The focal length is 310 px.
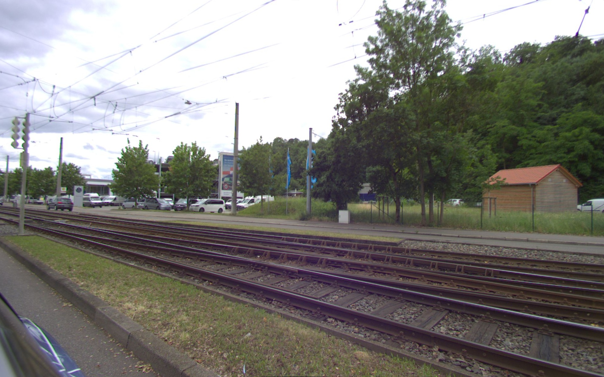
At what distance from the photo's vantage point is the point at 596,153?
40345mm

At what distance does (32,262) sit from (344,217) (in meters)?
19.5

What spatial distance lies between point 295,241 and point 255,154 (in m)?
18.4

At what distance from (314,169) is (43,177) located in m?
66.0

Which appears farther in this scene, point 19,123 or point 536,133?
point 536,133

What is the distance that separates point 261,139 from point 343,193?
10.8 meters

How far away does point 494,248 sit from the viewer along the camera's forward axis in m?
10.2

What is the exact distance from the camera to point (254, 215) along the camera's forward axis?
31.7 m

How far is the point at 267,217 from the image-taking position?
99.4 feet

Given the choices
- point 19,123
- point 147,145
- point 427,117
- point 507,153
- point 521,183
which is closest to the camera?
point 19,123

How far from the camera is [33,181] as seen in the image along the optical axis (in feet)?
207

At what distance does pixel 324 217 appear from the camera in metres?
25.7

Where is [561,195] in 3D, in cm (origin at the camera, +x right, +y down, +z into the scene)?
(2496, 77, 2962)

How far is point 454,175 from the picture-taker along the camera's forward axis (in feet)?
66.3

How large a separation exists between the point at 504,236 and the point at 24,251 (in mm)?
19495

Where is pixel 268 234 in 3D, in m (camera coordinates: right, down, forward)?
(-1.32, 2.08, 14.25)

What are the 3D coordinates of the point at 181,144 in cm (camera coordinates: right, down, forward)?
(-1433, -513, 3871)

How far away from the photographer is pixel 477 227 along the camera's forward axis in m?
19.5

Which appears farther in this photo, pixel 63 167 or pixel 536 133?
pixel 63 167

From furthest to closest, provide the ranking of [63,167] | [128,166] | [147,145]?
[63,167]
[147,145]
[128,166]

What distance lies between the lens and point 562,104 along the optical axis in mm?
50833

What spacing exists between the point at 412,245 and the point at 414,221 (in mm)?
12084
